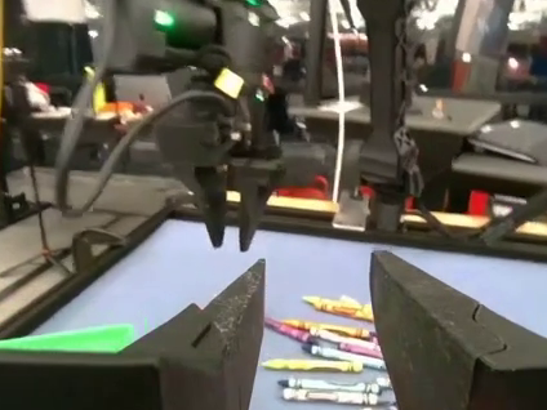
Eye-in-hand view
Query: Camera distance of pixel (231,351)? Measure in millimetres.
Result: 63 millimetres
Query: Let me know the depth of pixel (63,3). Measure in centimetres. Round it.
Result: 300 centimetres
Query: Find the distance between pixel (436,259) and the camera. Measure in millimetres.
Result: 604 millimetres
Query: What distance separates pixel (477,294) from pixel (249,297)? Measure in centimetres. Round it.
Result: 52 centimetres
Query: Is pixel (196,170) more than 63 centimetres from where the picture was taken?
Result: no
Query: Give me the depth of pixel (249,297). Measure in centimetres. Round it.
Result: 8 centimetres
